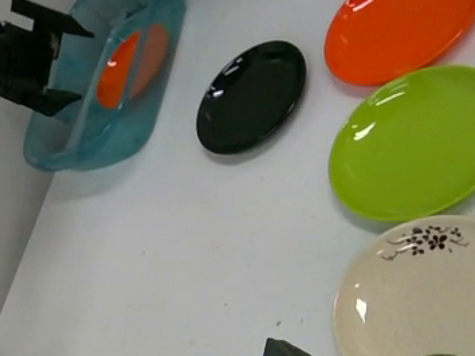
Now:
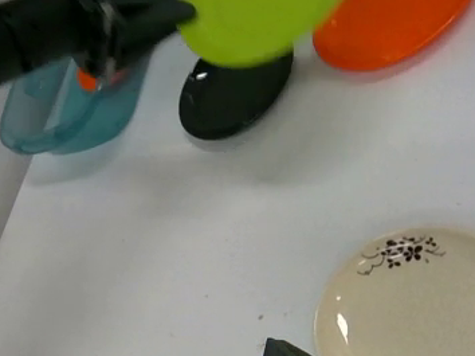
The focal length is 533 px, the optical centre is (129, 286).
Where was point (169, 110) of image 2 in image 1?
[187, 127]
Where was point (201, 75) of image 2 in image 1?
[218, 93]
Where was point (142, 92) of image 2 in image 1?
[161, 110]
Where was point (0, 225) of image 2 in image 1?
[23, 240]
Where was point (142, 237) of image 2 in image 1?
[162, 248]
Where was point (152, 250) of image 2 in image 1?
[171, 261]
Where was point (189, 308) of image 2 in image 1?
[208, 316]
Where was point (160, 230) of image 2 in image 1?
[179, 242]
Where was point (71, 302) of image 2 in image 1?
[93, 313]
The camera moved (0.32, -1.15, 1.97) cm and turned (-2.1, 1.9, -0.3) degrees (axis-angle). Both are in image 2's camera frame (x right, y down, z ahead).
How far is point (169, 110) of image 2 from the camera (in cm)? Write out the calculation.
Match in image 1: (187, 127)
Lens distortion: small
Corrected for the turn = (187, 127) rotated by (2.1, -1.9, 0.3) degrees = (171, 106)
Disparity in y = 106 - 110 = -4 px, too small to triangulate
Depth by eye ≈ 68.4 cm
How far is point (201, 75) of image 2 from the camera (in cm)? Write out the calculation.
Match in image 1: (218, 93)
Lens distortion: small
Corrected for the turn = (218, 93) rotated by (2.1, -1.9, 0.3) degrees = (202, 72)
Disparity in y = 72 - 75 = -3 px, too small to triangulate
Depth by eye ≈ 64.7 cm
